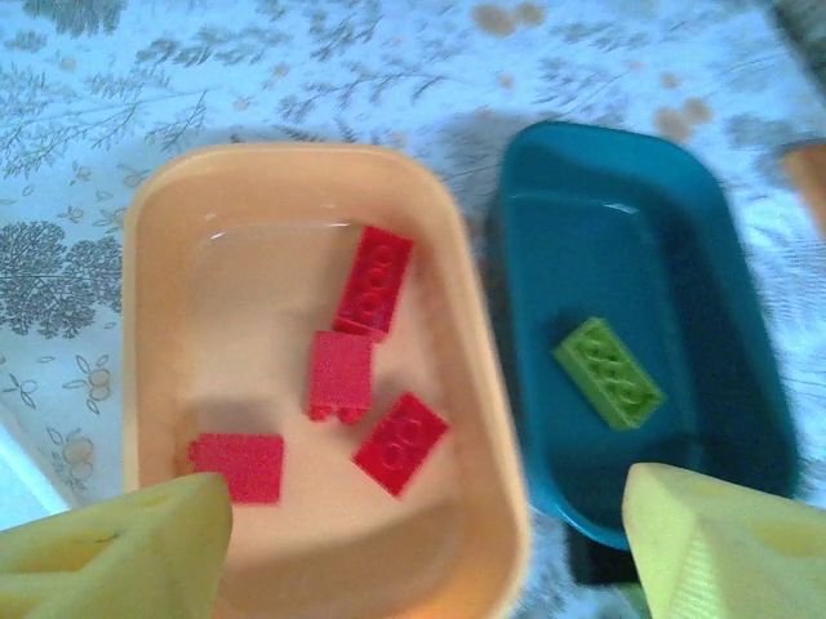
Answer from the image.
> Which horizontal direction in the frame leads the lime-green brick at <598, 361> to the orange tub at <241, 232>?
Left.
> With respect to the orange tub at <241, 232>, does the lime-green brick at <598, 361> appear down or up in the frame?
Down.
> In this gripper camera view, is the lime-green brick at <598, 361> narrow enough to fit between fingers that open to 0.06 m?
Yes.
